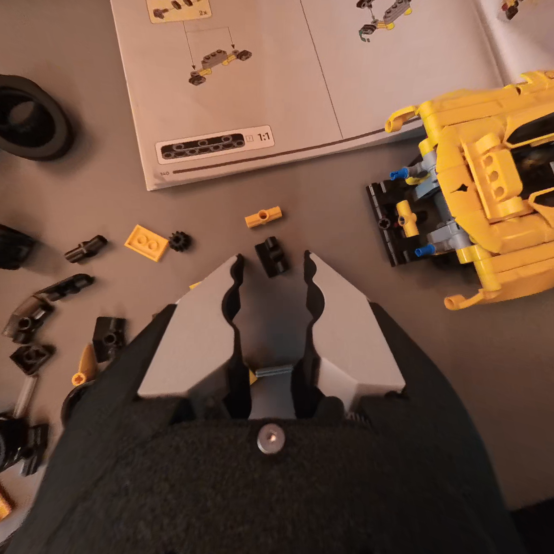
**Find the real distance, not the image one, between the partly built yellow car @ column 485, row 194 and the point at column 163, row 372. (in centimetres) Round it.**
Approximately 15 cm.

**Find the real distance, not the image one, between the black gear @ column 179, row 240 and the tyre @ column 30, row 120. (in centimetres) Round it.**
Approximately 12 cm.

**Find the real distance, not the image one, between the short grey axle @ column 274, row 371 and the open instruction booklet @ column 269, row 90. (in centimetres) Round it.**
Approximately 19 cm.

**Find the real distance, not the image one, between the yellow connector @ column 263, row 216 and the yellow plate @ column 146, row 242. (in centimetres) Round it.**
Approximately 8 cm.

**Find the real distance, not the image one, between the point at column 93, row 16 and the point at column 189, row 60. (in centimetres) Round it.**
Approximately 8 cm.

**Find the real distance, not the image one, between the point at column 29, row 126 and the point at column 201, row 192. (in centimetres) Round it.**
Approximately 11 cm.

